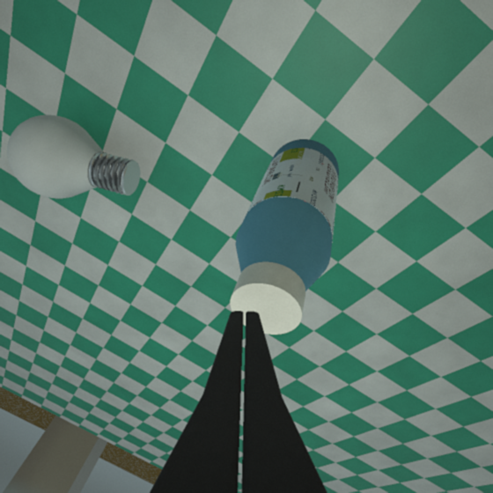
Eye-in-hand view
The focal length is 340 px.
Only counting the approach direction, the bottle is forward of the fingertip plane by 30 mm.
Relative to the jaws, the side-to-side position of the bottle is 18 mm right.
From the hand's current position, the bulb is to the left.
